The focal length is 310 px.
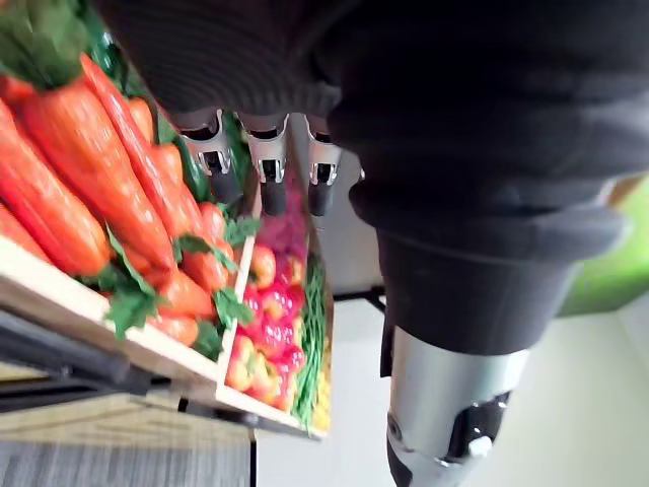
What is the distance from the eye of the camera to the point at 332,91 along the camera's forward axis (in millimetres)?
73

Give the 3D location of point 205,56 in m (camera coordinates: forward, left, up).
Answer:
(0.067, 0.028, 0.044)

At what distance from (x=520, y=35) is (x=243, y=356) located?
38.2 cm

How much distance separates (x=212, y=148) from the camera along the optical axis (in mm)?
133

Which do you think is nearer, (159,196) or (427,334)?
(427,334)

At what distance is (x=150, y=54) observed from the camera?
0.227 feet

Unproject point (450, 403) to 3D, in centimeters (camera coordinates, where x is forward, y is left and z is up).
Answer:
(8.8, -3.4, -4.3)

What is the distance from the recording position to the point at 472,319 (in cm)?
7.0

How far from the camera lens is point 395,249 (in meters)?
0.073

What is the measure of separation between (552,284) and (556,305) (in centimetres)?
1.2

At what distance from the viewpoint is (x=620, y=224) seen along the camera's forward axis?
0.062 metres

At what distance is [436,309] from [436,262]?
1.3cm

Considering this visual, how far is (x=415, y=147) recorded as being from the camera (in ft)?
0.190

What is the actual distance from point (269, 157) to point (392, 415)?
4.78 inches

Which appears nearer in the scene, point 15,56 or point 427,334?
point 427,334

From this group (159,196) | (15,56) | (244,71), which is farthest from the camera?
(159,196)

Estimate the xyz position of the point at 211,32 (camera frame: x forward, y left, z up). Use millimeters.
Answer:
(62, 25, 45)

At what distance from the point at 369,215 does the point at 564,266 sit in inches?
1.61

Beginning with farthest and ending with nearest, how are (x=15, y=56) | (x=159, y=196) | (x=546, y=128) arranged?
(x=159, y=196) → (x=15, y=56) → (x=546, y=128)

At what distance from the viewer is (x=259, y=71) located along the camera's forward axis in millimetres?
70

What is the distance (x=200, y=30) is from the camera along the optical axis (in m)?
0.062

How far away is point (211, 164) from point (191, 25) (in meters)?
0.086

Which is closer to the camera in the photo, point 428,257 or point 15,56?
point 428,257
